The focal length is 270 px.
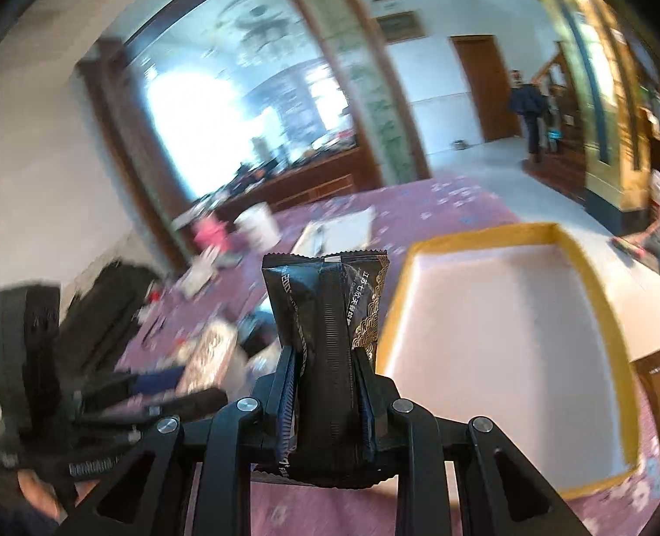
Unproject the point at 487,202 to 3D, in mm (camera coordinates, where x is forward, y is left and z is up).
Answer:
(481, -331, 141)

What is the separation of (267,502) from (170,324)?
19.97 inches

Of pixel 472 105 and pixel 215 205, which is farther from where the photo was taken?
pixel 472 105

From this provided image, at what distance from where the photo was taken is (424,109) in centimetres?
370.1

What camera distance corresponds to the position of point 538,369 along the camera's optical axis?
17.4cm

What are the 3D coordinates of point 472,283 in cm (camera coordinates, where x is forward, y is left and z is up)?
(30.4, -18.1, -1.7)

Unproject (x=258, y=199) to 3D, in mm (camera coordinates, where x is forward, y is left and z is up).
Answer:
(1352, 372, 367)

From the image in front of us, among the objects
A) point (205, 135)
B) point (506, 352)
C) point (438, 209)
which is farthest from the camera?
point (205, 135)

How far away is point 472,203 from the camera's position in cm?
50.0

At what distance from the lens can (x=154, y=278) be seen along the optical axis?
1412mm

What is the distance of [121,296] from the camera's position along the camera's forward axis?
3.974ft

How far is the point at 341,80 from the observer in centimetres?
104.6

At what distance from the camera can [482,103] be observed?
3447mm

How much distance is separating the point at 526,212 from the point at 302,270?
2308mm

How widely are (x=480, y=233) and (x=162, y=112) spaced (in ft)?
6.895

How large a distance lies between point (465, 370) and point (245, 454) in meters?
0.221

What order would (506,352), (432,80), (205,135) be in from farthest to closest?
(432,80), (205,135), (506,352)

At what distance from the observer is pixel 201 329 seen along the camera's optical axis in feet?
1.557

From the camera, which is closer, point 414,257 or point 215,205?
point 414,257

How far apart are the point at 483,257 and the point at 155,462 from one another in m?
0.389

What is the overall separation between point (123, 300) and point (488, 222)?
1704mm

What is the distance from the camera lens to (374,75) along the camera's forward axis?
3.612 feet
